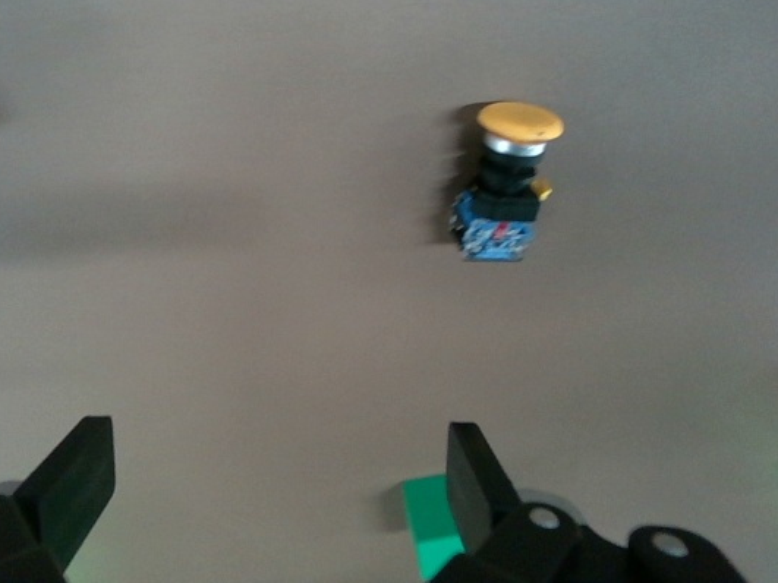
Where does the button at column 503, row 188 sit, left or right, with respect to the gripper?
right
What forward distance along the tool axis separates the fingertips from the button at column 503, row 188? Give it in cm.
~12.3 cm
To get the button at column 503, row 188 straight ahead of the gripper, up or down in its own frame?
up
